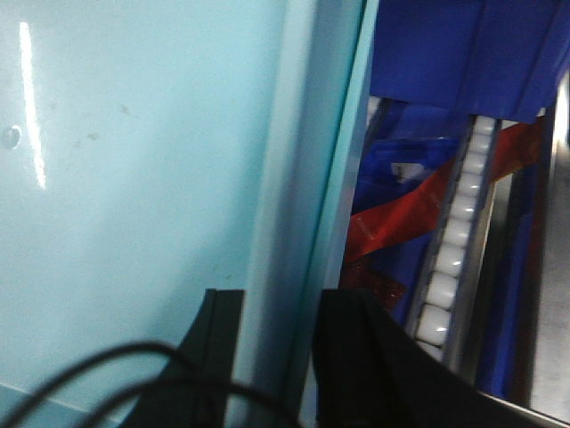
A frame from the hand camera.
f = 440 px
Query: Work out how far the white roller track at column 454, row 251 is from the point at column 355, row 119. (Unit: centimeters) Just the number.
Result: 36.2
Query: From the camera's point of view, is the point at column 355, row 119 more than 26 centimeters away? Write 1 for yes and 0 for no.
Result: 0
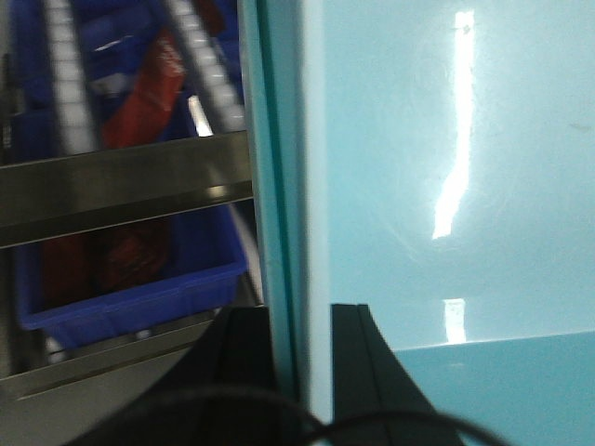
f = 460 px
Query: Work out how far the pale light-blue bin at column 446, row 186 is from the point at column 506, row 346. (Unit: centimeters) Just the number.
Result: 7.8
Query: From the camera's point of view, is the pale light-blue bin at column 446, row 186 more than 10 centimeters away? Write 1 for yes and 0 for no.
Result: 1
